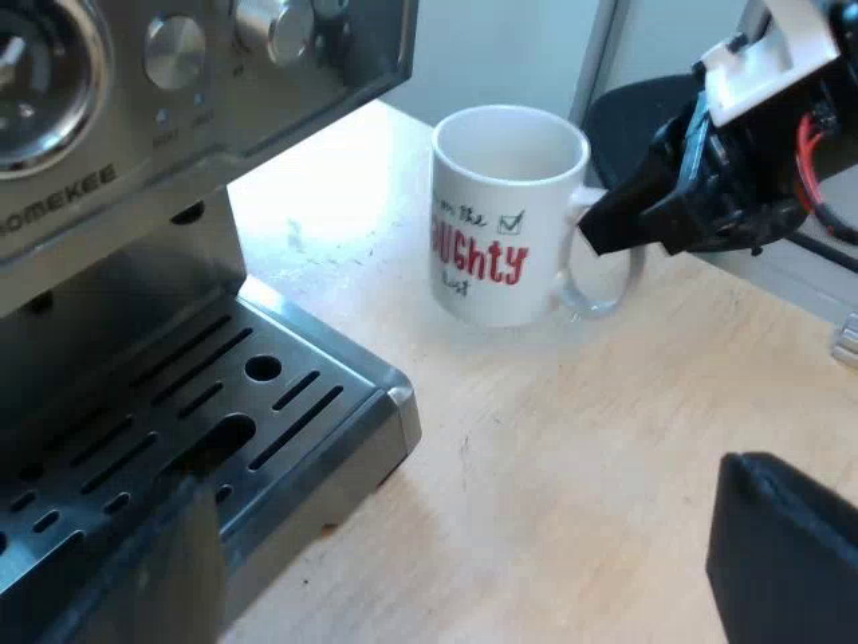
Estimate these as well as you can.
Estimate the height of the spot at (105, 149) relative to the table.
10.1 inches.
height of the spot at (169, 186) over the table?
9.4 inches.
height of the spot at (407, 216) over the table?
0.0 inches.
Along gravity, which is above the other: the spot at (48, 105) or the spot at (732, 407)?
The spot at (48, 105).
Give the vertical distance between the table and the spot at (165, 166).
9.6 inches.
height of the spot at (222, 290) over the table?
2.3 inches.
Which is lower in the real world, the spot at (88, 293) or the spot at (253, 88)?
The spot at (88, 293).
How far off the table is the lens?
15.0 inches.
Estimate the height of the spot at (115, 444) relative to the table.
2.2 inches.
